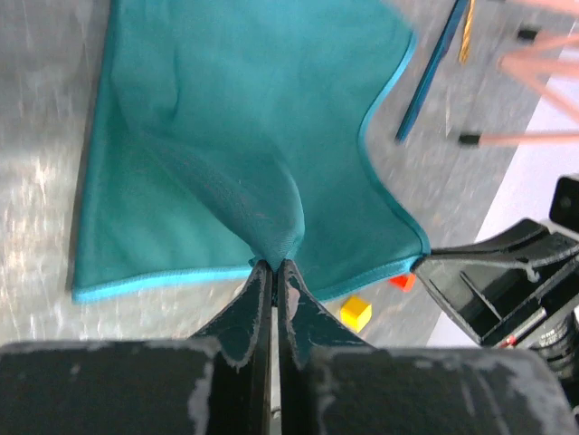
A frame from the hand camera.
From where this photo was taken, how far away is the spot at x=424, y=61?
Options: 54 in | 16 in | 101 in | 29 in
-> 16 in
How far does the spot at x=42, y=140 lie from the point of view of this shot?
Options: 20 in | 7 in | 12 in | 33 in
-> 7 in
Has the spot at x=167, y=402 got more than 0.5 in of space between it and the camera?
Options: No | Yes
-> Yes
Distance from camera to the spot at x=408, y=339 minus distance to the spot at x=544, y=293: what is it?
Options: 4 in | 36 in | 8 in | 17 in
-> 17 in
